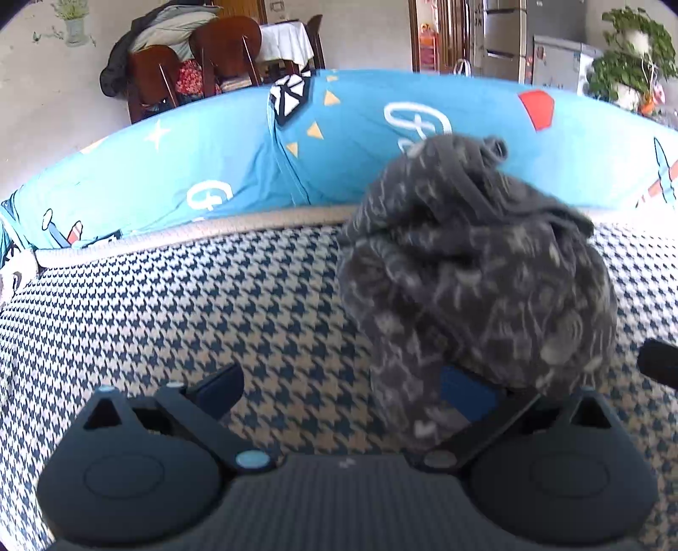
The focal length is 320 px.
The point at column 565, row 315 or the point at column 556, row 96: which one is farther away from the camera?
That would be the point at column 556, row 96.

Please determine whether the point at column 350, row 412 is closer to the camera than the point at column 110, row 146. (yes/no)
Yes

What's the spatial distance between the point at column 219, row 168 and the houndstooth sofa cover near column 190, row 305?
Straight line: 7.4 inches.

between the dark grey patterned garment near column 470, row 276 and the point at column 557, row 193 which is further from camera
The point at column 557, row 193.

